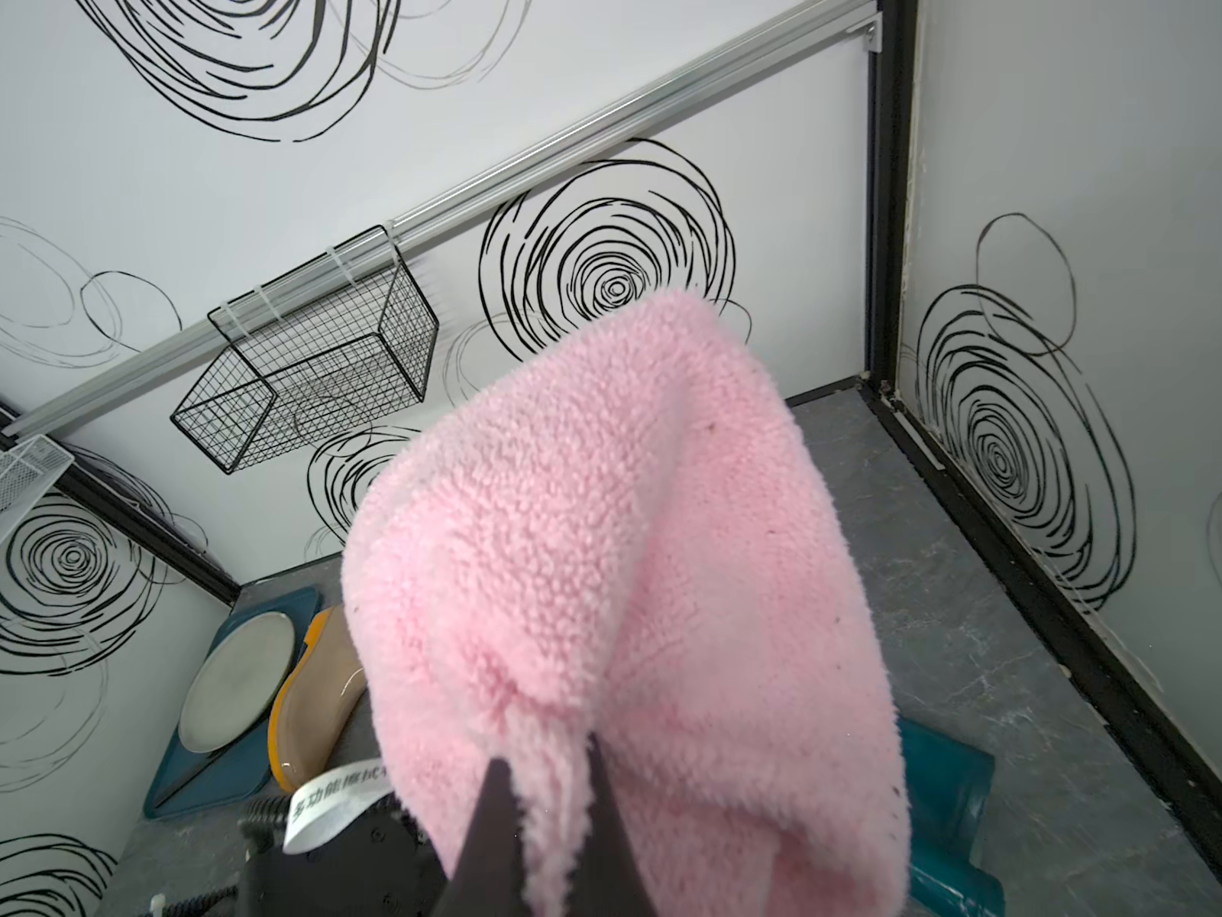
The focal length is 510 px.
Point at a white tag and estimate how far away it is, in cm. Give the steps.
Position in the image: (334, 806)
Edges: (314, 778), (347, 827)
Span in pixels = √((347 - 314)² + (827 - 778)²) = 59 px
True span ≈ 2.8 cm
Distance from the camera = focal length × true span / span in pixels = 510 × 2.8 / 59 = 24.2 cm
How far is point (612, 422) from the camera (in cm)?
10.2
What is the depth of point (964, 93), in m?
0.437
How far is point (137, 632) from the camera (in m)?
0.857
